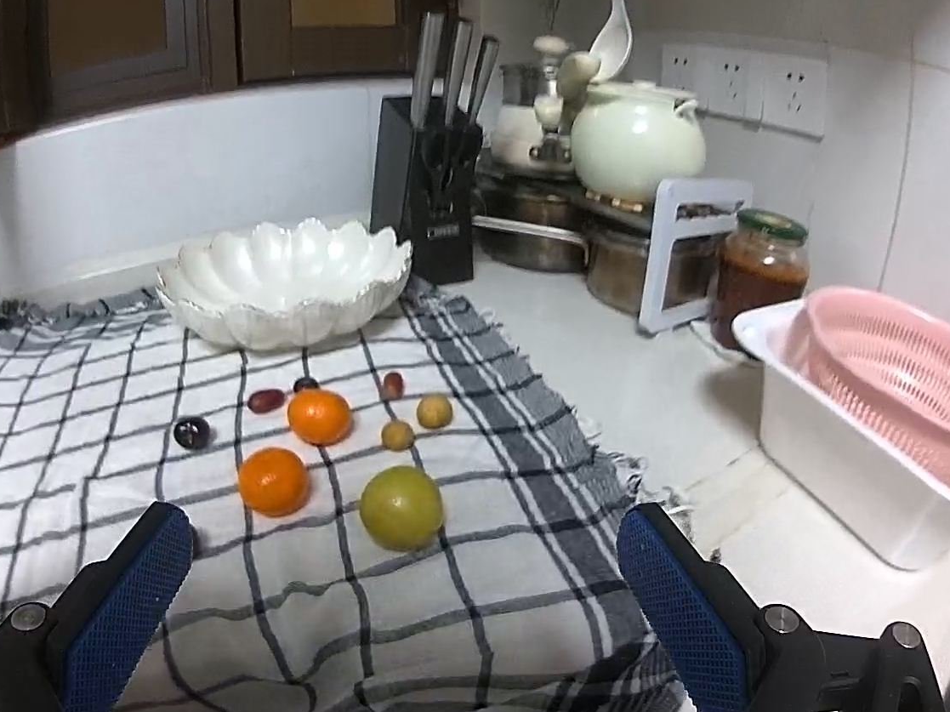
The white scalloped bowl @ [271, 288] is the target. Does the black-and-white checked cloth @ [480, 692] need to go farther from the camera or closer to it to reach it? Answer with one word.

farther

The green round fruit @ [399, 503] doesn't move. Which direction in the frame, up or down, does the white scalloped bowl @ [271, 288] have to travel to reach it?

down

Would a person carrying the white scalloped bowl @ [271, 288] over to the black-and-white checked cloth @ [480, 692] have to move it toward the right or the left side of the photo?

right

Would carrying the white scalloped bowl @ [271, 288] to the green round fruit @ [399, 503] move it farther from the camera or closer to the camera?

closer

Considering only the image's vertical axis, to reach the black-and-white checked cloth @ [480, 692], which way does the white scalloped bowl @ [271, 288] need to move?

down

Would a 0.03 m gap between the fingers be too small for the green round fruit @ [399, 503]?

yes

